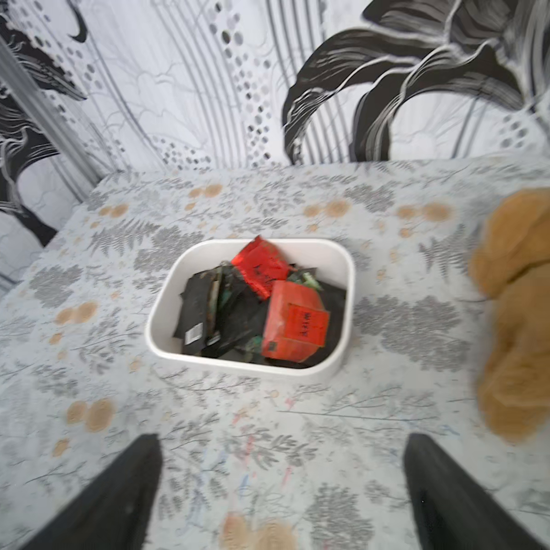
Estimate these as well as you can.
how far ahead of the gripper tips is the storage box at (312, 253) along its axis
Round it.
12 in
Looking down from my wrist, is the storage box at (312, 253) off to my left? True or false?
false
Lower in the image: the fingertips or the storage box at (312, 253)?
the fingertips
